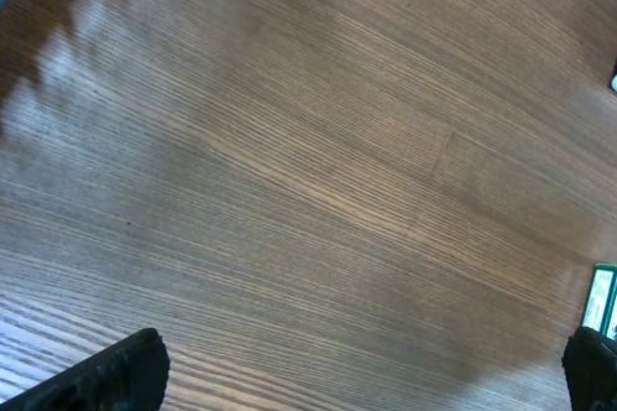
Does the end effector need a leftward or rightward shift to align with the white printed label at (x=602, y=281)? Answer: Right
Forward gap along the gripper's axis between gripper tips and the white printed label at (x=602, y=281)? Answer: 22.7 cm
